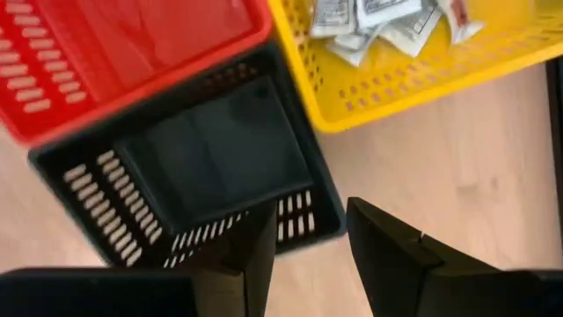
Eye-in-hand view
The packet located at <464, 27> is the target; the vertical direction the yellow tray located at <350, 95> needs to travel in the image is up.
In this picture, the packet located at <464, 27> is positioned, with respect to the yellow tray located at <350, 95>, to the right.
